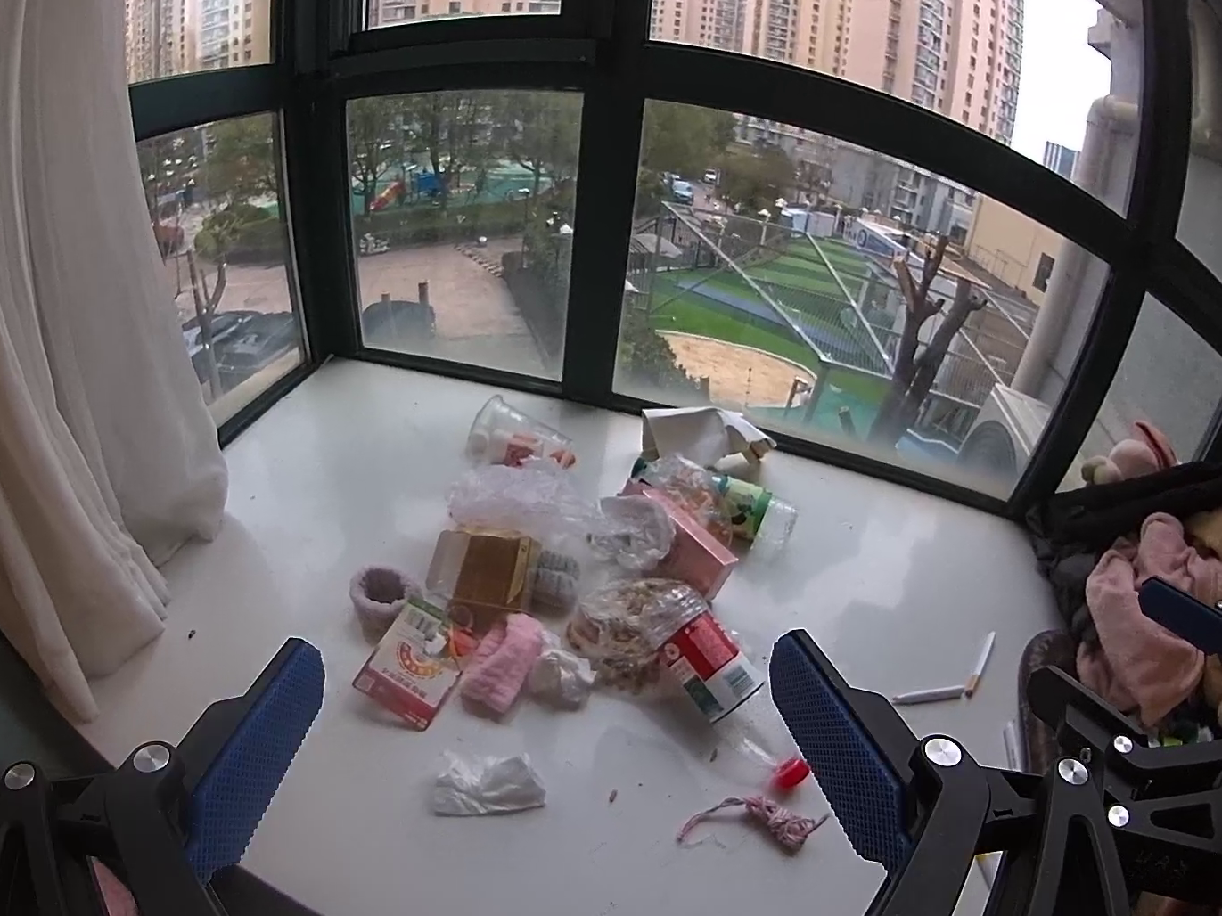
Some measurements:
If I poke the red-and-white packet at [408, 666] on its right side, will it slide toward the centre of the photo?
no
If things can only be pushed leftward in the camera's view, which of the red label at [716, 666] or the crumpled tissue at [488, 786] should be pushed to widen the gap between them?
the crumpled tissue
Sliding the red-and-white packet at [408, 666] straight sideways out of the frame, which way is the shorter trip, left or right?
left
